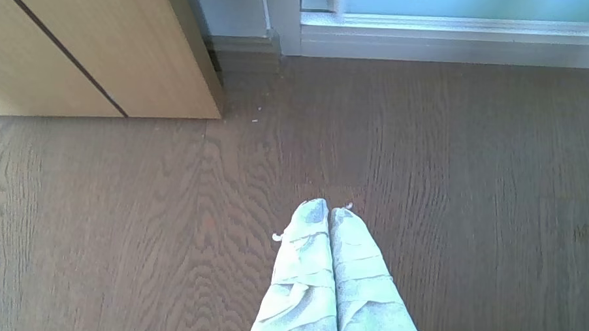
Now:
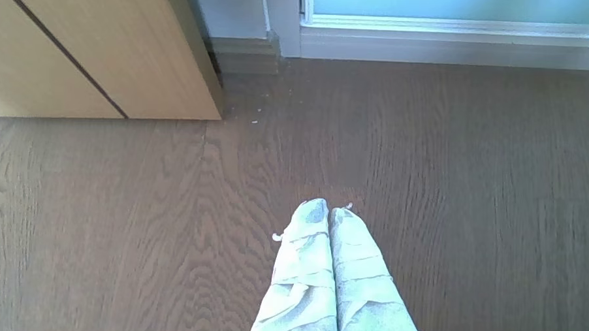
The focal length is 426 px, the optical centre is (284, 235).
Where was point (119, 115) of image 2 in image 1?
[118, 114]
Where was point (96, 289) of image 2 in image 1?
[96, 288]
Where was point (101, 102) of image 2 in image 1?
[101, 100]
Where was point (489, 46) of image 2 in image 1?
[490, 44]
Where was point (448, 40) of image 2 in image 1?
[449, 39]
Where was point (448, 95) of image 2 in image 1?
[449, 94]
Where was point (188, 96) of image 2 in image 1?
[188, 94]
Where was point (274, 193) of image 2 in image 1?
[274, 192]
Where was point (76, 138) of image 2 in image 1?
[75, 137]
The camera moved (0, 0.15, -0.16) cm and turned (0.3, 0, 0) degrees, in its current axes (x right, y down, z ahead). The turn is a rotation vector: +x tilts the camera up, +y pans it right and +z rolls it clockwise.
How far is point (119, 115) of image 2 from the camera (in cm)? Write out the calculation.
Match in image 1: (118, 114)
Lens distortion: small
Corrected for the turn = (118, 114) rotated by (-0.3, 0, 0) degrees = (118, 116)
Parallax in x = 118 - 119 = -1 px, too small to triangulate
Depth by eye ≈ 67.1 cm
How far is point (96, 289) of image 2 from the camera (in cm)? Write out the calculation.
Match in image 1: (96, 288)
Lens distortion: small
Corrected for the turn = (96, 288) rotated by (-0.3, 0, 0) degrees = (96, 290)
Parallax in y = 290 - 289 = 1 px, too small to triangulate
Depth by eye ≈ 64.8 cm
